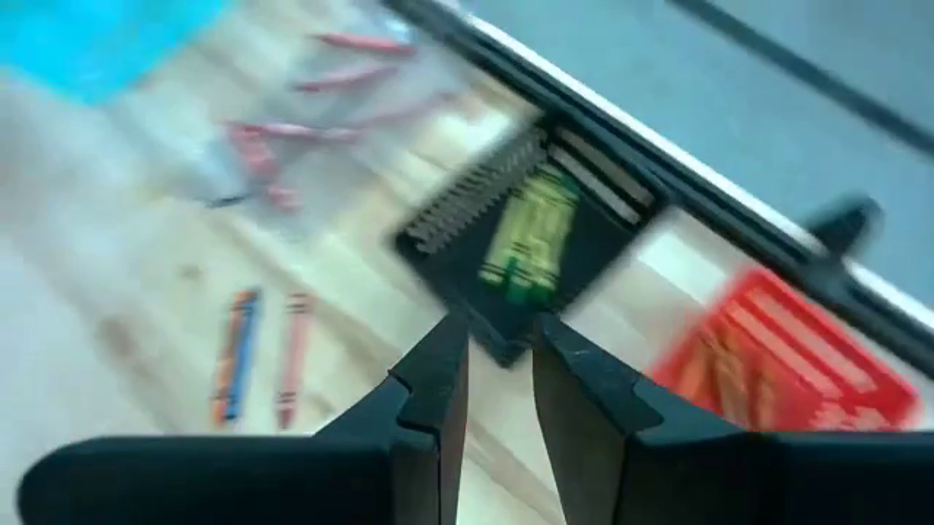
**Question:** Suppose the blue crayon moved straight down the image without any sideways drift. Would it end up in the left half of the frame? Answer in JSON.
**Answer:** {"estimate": "yes"}

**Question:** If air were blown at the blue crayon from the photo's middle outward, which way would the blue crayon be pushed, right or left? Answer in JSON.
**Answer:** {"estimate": "left"}

